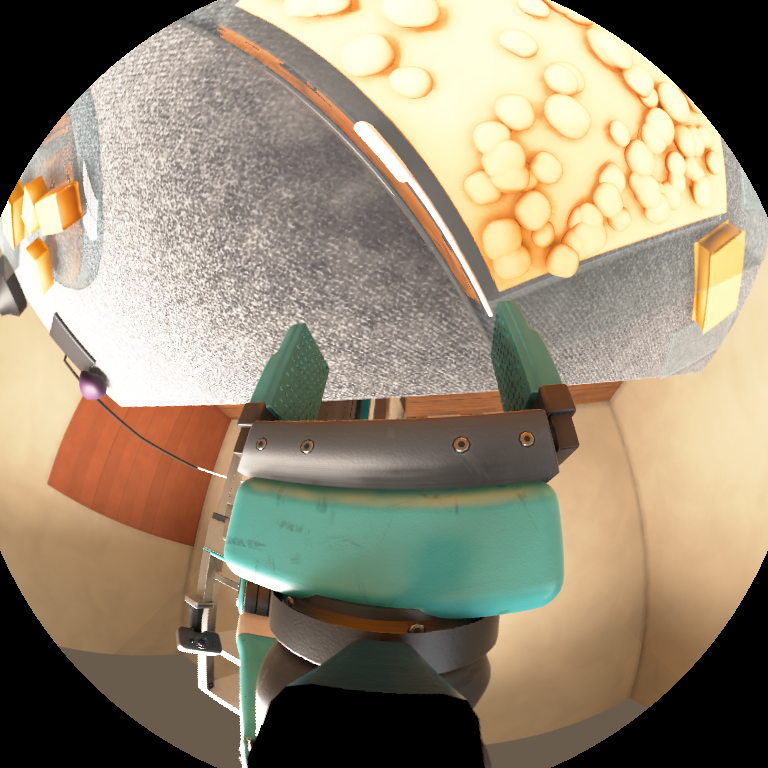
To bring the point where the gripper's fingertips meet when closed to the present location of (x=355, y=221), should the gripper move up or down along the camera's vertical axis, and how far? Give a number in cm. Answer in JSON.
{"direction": "up", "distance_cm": 11.9}

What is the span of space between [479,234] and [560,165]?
0.290 feet

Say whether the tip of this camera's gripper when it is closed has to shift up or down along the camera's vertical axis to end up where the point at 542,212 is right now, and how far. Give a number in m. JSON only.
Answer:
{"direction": "up", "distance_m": 0.096}

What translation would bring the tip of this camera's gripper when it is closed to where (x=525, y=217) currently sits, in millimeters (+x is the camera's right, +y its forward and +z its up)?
(90, 2, 93)

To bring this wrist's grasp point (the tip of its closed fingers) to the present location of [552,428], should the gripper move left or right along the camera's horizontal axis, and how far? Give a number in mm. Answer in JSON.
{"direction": "right", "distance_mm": 42}

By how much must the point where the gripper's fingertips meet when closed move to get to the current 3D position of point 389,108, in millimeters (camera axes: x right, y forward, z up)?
(-6, -37, 152)

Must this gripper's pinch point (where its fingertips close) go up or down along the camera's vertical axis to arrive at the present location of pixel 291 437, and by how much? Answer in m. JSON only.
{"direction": "down", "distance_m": 0.040}

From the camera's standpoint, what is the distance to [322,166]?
0.147m

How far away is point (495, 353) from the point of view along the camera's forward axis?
0.117 m

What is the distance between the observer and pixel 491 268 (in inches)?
7.24

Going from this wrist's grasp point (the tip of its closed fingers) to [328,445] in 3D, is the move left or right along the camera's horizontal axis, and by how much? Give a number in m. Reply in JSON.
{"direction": "left", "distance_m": 0.025}

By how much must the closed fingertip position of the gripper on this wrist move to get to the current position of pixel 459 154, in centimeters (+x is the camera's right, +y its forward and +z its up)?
(4.1, -1.5, 13.0)

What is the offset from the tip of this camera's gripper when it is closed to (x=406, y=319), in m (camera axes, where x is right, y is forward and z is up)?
(0.016, 0.146, 0.048)

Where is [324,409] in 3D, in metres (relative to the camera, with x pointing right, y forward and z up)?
(-0.188, 0.780, -0.081)

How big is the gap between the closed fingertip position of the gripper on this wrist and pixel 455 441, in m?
0.078

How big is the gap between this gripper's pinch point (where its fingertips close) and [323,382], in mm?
52

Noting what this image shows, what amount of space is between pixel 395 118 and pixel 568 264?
0.166 meters

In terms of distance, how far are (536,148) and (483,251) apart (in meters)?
0.099

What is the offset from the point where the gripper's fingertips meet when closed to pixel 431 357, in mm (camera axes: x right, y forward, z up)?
(52, 191, 10)

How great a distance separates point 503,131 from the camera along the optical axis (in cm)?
8.6
